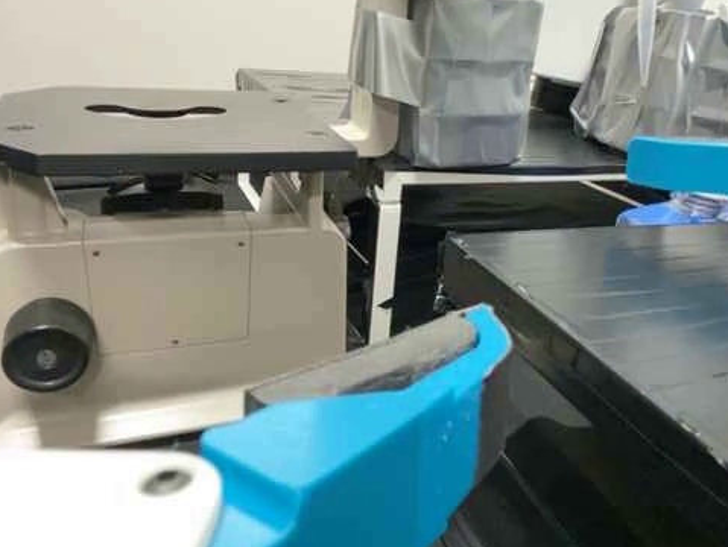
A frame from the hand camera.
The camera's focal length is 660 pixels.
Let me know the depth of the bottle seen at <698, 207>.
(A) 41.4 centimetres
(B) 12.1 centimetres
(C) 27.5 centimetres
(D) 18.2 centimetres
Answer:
A
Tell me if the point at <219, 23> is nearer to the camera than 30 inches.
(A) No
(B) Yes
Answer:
A
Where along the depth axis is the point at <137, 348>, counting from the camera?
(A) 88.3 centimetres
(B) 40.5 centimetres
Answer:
B
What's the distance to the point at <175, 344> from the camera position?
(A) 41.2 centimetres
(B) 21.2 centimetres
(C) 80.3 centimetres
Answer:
A
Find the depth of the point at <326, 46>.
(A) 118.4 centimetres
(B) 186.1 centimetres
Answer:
A
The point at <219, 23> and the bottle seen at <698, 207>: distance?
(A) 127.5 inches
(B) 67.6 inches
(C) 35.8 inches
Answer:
C
